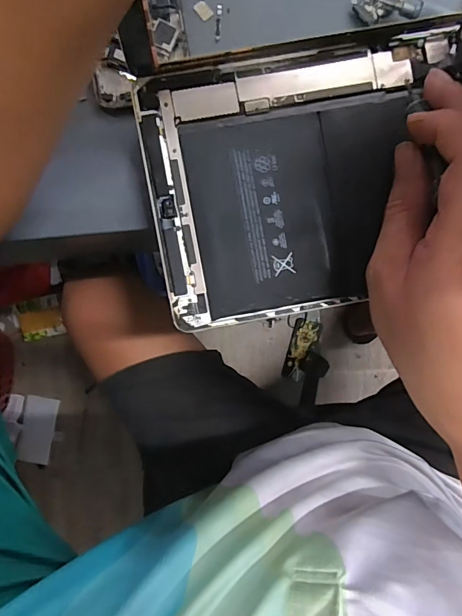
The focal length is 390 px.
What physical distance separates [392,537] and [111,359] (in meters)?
0.344

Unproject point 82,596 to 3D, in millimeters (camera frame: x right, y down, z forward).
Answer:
(-75, 144, 193)

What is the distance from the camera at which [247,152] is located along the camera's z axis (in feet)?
0.838

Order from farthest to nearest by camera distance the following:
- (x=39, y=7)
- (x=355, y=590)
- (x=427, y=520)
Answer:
(x=427, y=520), (x=355, y=590), (x=39, y=7)

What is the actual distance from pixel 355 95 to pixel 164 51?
13.3 cm

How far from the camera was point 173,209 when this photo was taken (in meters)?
0.251

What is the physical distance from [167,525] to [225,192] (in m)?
0.240

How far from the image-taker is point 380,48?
26.2 centimetres

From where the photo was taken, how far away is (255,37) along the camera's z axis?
11.00 inches

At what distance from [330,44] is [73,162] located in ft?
0.615

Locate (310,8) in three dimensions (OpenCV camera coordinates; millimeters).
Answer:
(57, -216, 282)

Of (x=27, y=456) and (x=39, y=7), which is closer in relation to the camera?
(x=39, y=7)

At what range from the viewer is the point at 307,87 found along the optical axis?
259 millimetres

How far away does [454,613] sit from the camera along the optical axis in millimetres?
226

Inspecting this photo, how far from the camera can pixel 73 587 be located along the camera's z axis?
194 millimetres

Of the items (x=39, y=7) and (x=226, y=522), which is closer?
(x=39, y=7)

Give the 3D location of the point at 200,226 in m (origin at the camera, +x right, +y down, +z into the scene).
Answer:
(-0.020, -0.054, 0.256)

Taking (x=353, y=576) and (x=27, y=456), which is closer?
(x=353, y=576)

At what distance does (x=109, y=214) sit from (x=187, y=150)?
2.78 inches

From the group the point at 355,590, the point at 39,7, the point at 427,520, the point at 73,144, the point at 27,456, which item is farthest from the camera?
the point at 27,456

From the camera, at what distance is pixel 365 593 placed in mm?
228

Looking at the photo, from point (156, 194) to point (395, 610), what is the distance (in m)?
0.281

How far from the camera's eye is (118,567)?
223 millimetres
